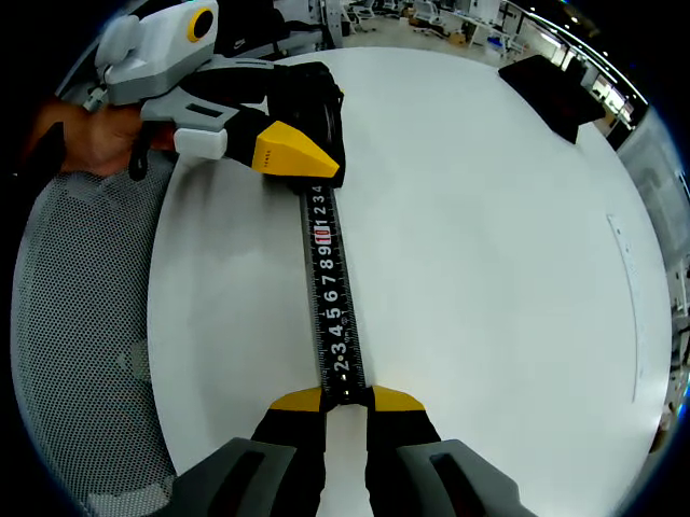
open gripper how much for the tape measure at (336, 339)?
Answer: 2cm
